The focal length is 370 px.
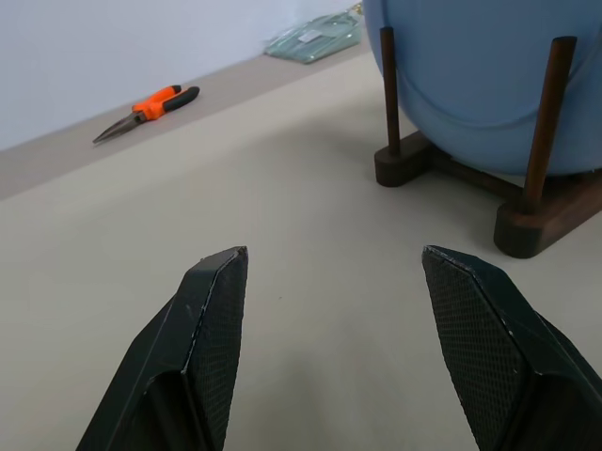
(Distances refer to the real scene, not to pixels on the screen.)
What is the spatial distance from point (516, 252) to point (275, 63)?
50.8 cm

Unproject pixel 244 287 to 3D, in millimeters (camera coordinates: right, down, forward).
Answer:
(-15, 16, 98)

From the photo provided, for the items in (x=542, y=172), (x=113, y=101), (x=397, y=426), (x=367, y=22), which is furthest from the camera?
(x=113, y=101)

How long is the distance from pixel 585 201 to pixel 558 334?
162 mm

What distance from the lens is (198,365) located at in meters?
0.062

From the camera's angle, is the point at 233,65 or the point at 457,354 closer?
the point at 457,354

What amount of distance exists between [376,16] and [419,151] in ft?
0.286

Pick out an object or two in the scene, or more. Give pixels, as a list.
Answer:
- blue plate (470, 75)

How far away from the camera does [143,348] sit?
0.063 m

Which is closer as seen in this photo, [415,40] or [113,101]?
[415,40]

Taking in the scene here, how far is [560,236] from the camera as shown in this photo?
185mm

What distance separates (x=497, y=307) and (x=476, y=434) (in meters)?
0.028

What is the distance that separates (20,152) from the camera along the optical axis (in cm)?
47.6

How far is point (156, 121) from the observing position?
47.0cm

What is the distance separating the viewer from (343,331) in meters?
0.149

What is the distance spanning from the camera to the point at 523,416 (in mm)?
61

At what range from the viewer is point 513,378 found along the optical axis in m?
0.062

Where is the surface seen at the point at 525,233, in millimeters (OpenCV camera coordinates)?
(107, 3, 176)
